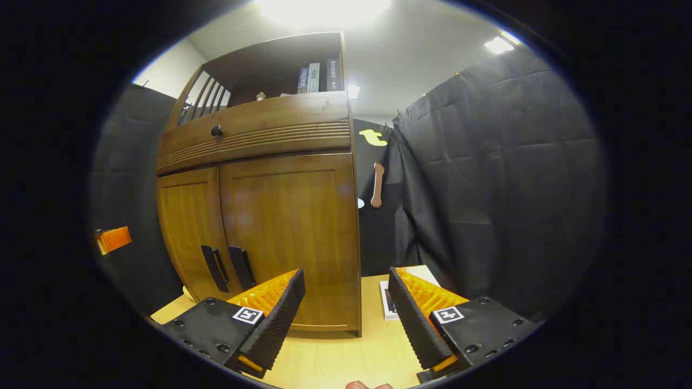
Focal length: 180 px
Input: Estimate depth: the brown wooden shoe cabinet at <259, 135>. (Unit: mm) No need to be exact. Digits only.
Output: 297
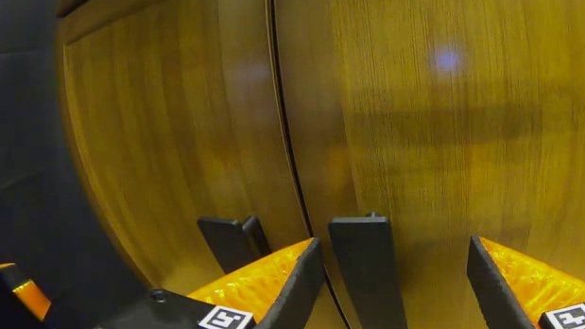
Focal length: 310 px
Input: Estimate depth: pixel <513, 133>. (Unit: mm) No need to be exact. Digits only.
Output: 125
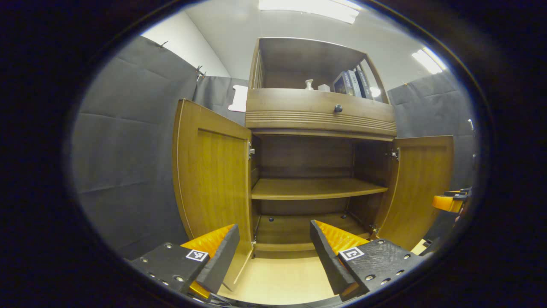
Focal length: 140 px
Input: Estimate depth: the shoe cabinet at <318, 115>. (Unit: mm) No need to be exact. Digits only.
Output: 201
